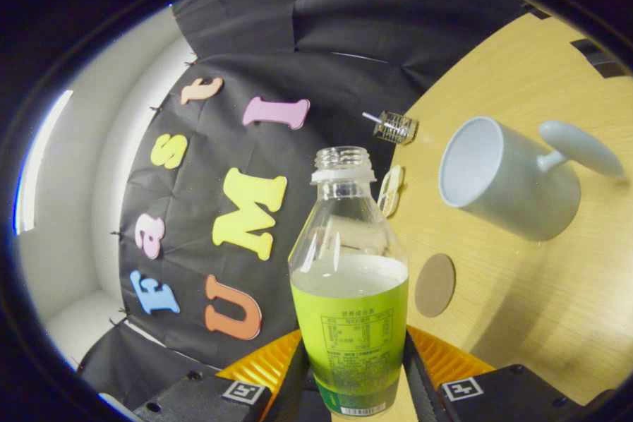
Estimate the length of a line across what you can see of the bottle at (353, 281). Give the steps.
Physical size ≈ 5.6 cm
Edges: (291, 281), (407, 281)
Size in the image = 407 - 291 = 116 px
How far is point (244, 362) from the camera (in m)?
0.09
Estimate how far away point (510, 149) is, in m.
0.09
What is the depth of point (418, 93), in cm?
75.0
